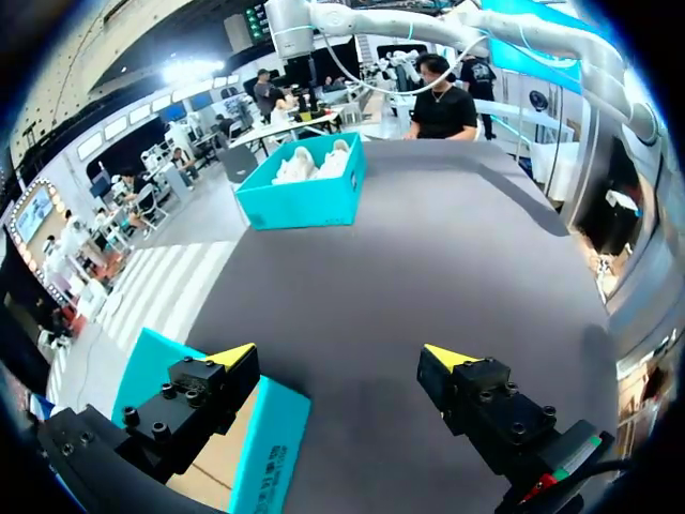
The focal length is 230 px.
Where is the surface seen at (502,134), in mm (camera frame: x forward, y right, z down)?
(2762, 2889, -2278)

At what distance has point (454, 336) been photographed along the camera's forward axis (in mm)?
325

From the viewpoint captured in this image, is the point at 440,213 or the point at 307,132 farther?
the point at 307,132

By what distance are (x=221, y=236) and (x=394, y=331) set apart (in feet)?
7.53

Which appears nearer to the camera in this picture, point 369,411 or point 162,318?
point 369,411

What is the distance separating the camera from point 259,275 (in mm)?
510

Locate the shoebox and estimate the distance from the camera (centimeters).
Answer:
[303, 194], 51.3 centimeters

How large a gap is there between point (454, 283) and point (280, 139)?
3.51 meters

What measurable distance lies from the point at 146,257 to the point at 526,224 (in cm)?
388.7

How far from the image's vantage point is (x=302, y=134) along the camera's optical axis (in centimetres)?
297.4

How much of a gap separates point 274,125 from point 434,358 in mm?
2695

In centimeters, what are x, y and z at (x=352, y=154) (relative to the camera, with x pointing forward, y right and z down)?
(57.8, 3.5, -29.9)

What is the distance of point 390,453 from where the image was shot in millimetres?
227

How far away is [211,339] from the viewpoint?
41.0 cm

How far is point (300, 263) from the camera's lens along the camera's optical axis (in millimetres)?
509

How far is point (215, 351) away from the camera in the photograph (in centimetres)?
38.9

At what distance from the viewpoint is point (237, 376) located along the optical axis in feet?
0.27

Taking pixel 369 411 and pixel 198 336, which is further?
pixel 198 336
